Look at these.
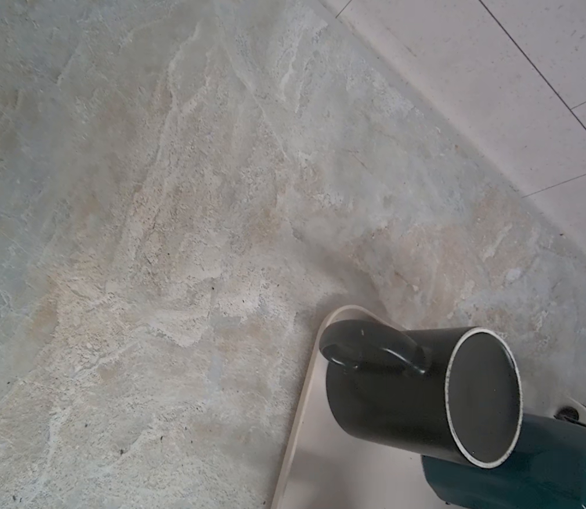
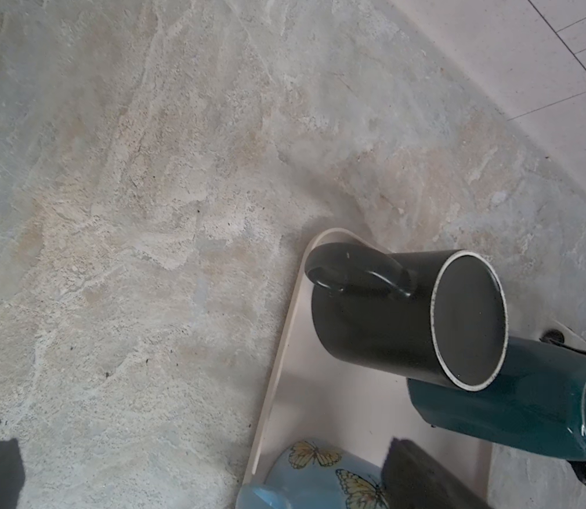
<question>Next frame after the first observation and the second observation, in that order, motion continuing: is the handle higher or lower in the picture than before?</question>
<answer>higher</answer>
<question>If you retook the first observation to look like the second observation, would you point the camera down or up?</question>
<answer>down</answer>
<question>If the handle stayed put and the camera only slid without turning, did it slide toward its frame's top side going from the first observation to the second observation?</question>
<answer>no</answer>
